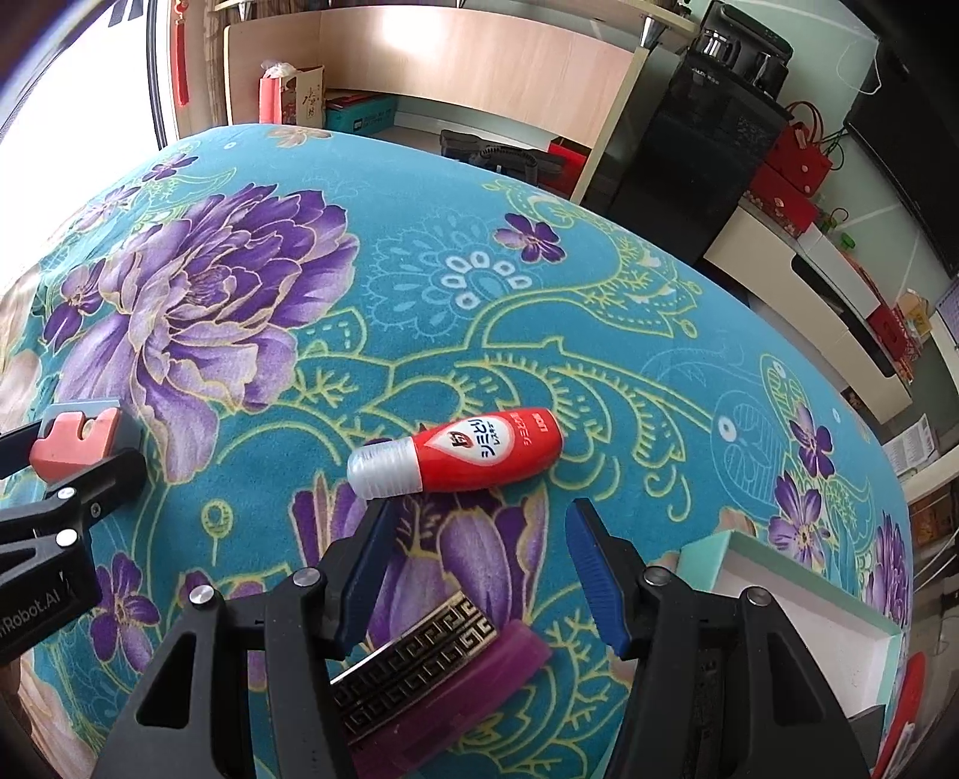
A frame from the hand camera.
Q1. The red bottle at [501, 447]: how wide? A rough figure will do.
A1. Approx. 2 cm

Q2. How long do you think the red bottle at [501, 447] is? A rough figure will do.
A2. Approx. 8 cm

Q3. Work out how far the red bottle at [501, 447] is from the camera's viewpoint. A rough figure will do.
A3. Approx. 12 cm

